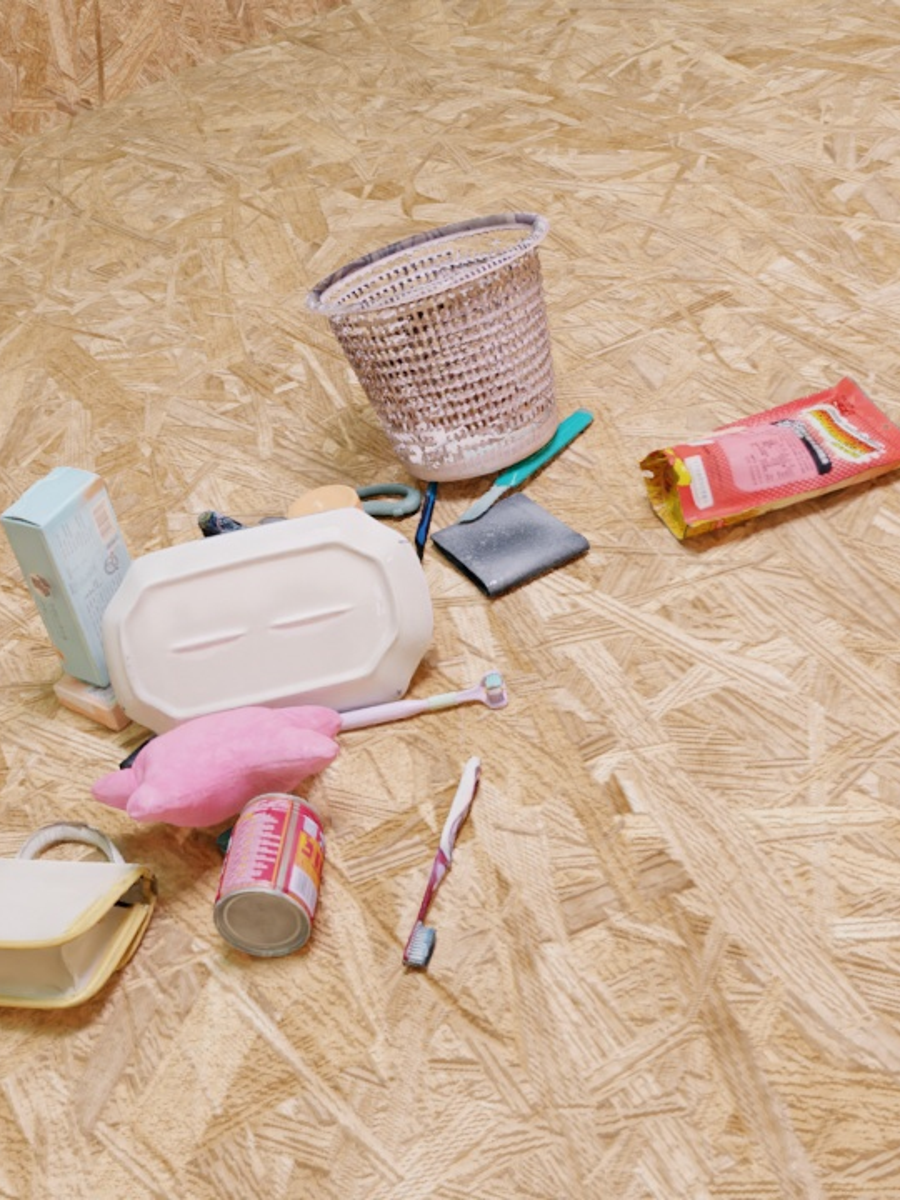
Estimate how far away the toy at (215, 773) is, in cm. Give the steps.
Edge pixels: (119, 810), (336, 712)
True size ≈ 17.4 cm
Apparent size = √((336 − 119)² + (810 − 712)²) = 238 px
Focal length ≈ 1530 px
Depth = focal length × true size ÷ apparent size = 1530 × 17.4 ÷ 238 = 111.9 cm
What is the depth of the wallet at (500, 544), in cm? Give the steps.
Edge pixels: (430, 537), (588, 548)
True size ≈ 13.5 cm
Apparent size = √((588 − 430)² + (548 − 537)²) = 158 px
Depth = focal length × true size ÷ apparent size = 1530 × 13.5 ÷ 158 = 130.7 cm
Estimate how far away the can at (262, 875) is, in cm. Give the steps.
Edge pixels: (289, 794), (255, 957)
True size ≈ 11.2 cm
Apparent size = √((289 − 255)² + (957 − 794)²) = 167 px
Depth = focal length × true size ÷ apparent size = 1530 × 11.2 ÷ 167 = 102.6 cm
